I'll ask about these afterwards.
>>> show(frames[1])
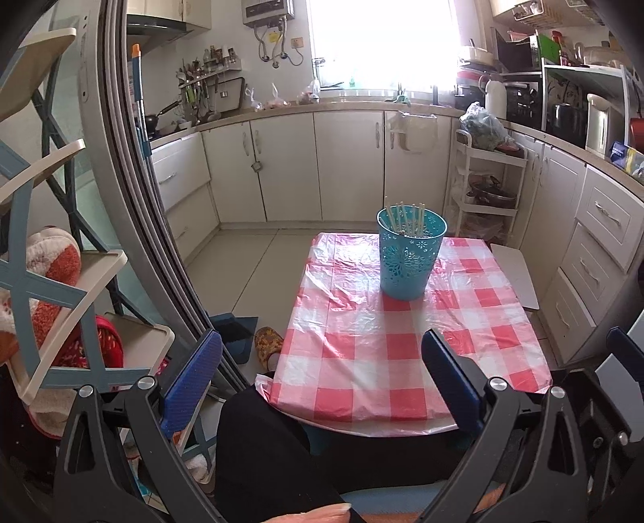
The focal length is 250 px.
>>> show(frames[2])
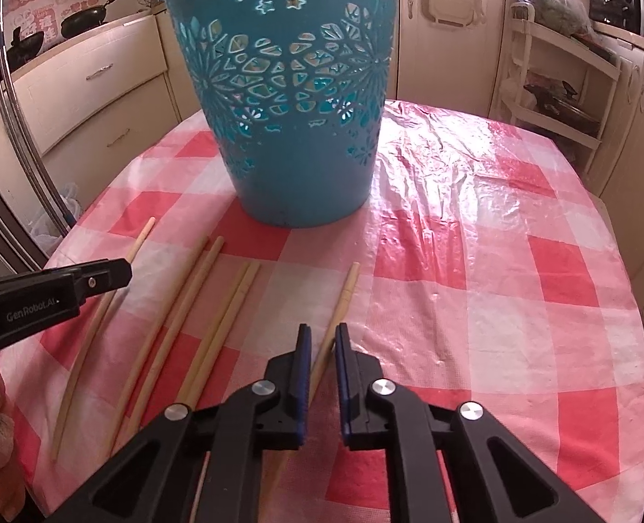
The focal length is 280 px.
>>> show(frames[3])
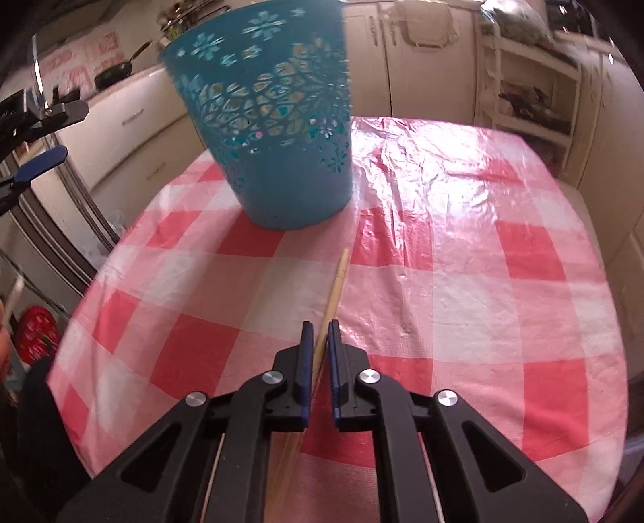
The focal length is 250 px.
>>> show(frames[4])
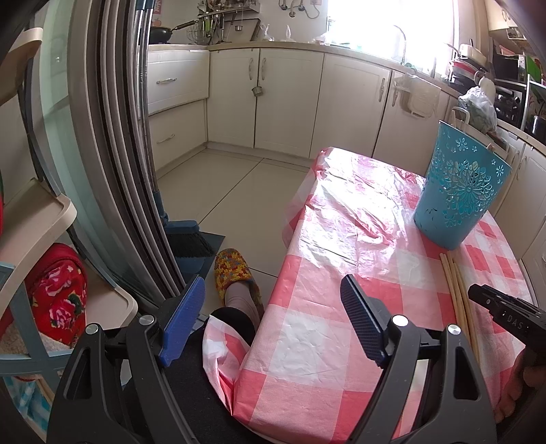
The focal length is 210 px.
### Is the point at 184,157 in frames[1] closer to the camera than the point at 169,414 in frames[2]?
nope

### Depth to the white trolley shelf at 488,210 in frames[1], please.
roughly 1.016 m

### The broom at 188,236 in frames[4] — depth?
roughly 0.514 m

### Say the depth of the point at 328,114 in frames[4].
roughly 1.047 m

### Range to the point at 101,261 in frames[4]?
roughly 0.418 m

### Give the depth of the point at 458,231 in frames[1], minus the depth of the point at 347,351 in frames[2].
1.048 m

